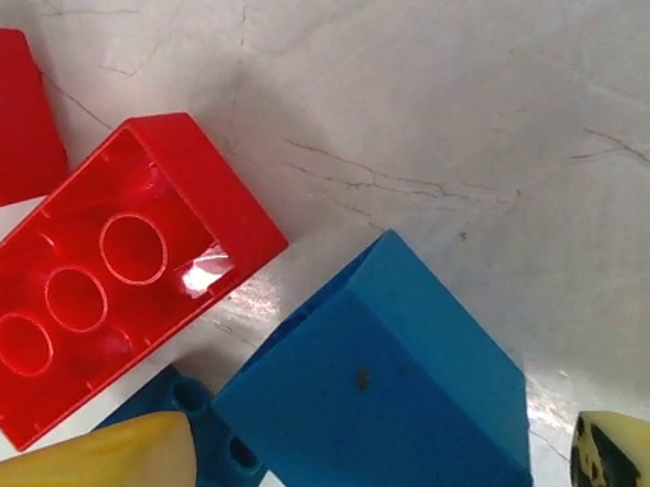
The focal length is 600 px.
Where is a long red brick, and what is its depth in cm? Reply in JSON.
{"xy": [90, 308], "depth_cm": 10.8}
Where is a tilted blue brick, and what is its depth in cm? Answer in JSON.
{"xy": [379, 422], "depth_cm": 8.6}
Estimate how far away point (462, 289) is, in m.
0.11
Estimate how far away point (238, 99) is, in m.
0.11
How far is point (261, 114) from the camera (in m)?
0.11
